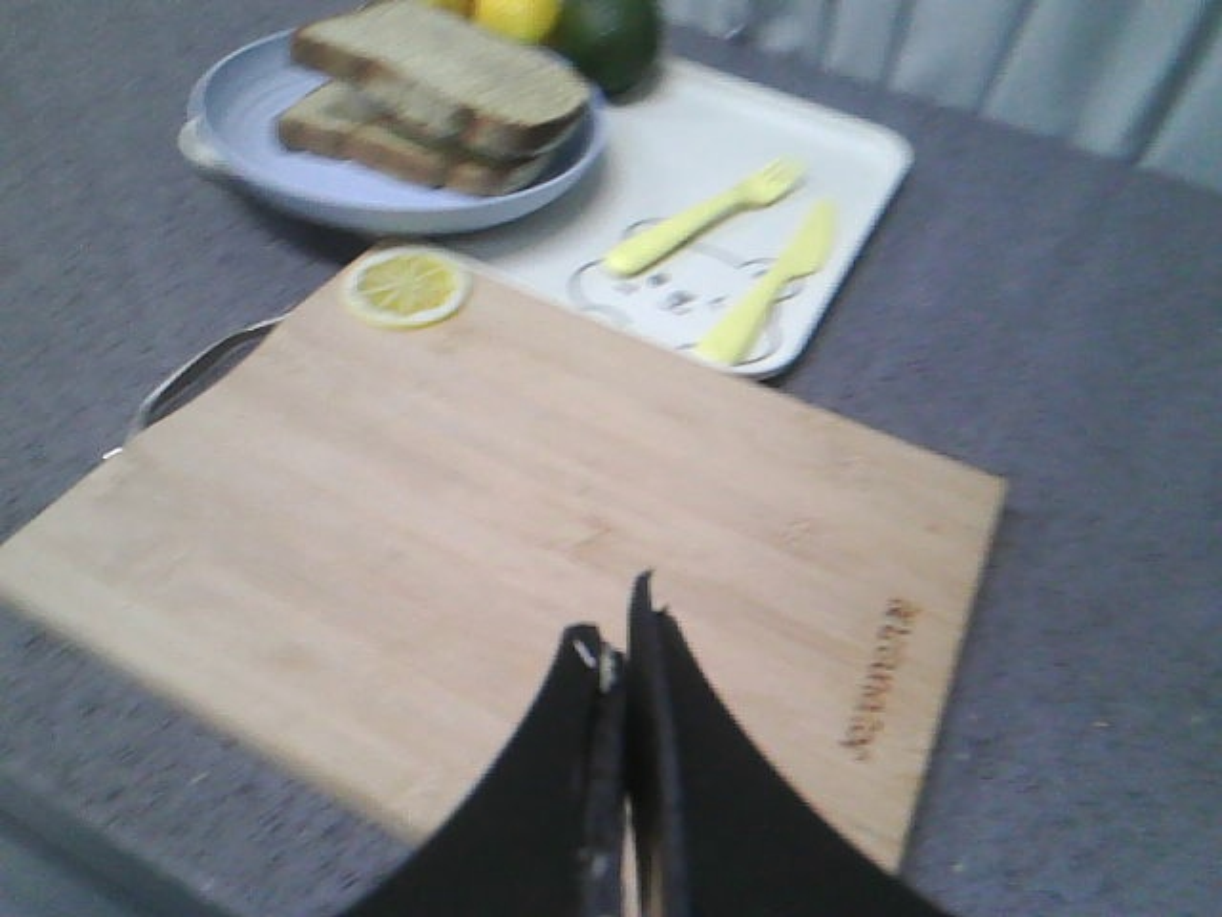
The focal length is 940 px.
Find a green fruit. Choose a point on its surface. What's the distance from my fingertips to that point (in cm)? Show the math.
Where the fingertips would meet: pixel (629, 694), depth: about 11.7 cm
Green fruit: pixel (608, 39), depth: about 60.2 cm
Ahead = object depth - fingertip depth = 60.2 - 11.7 = 48.5 cm
Right of the fingertips: about -0.1 cm
Down from the fingertips: about -28.5 cm
Distance = sqrt(ahead^2 + right^2 + down^2) = sqrt(48.5^2 + (-0.1)^2 + (-28.5)^2) = 56.3 cm
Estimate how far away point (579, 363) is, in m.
0.439
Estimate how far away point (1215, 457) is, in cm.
46.1
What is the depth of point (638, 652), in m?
0.102
